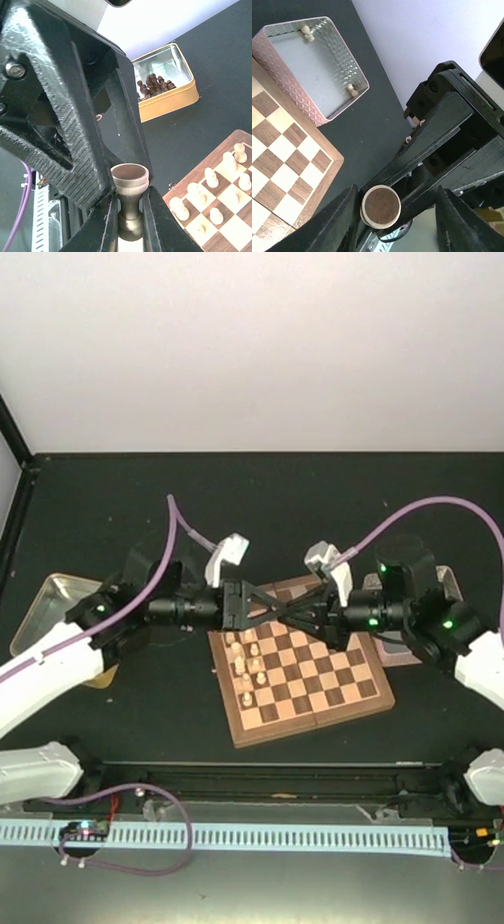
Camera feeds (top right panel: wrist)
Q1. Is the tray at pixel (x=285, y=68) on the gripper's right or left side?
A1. left

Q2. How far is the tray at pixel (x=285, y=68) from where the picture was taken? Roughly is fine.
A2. ~31 centimeters

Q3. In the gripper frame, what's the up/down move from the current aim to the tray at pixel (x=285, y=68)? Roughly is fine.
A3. 2 centimeters up

